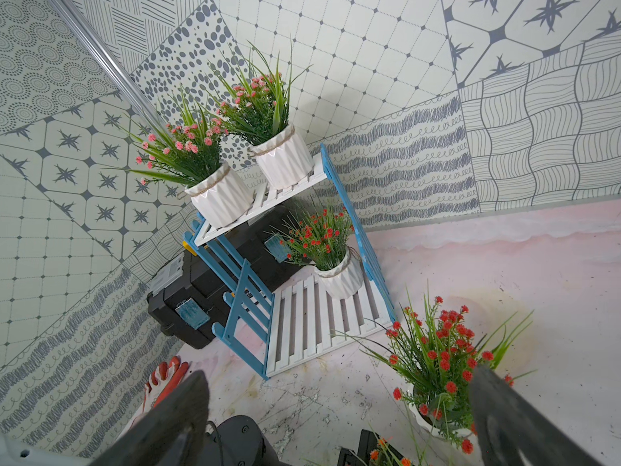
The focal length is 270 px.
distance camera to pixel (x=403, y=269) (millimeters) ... 581
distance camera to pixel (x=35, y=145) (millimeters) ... 663
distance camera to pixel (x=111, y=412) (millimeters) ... 716
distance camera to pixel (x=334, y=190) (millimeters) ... 745
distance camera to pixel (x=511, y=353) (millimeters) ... 362
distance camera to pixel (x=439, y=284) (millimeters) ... 506
